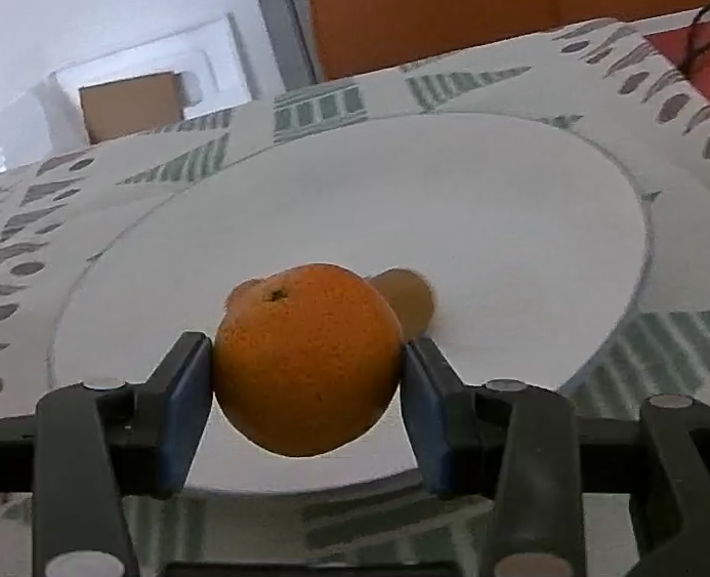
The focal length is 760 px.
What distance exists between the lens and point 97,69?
5.406ft

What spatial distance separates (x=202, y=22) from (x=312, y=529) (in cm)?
159.2

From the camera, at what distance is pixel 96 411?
0.297 ft

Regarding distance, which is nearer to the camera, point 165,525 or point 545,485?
point 545,485

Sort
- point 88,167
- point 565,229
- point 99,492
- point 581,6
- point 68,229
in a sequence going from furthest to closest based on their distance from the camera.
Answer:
point 581,6
point 88,167
point 68,229
point 565,229
point 99,492

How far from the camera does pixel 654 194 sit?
0.288 metres

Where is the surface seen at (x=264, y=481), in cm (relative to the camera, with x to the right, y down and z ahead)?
(-2.2, 4.8, 18.6)

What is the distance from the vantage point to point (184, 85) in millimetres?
1667

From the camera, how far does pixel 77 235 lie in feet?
1.307

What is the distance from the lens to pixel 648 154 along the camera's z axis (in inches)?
12.29

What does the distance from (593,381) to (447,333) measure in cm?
5.4

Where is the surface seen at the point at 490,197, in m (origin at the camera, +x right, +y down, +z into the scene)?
(0.052, -0.034, 0.291)

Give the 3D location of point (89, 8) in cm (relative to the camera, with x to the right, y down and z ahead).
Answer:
(-60.6, -62.7, 158.8)

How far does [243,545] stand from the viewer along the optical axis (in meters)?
0.210

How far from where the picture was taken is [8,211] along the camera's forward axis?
46.1cm

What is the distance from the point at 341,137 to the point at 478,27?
1.350 ft

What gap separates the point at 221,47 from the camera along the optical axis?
64.04 inches

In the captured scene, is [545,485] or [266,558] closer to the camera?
[545,485]

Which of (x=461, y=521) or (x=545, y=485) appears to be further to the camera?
(x=461, y=521)

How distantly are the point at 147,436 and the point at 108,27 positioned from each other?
1724 mm

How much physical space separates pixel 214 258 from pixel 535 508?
25.1 cm

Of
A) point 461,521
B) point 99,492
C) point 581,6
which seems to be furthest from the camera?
point 581,6

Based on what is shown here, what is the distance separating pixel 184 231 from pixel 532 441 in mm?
249
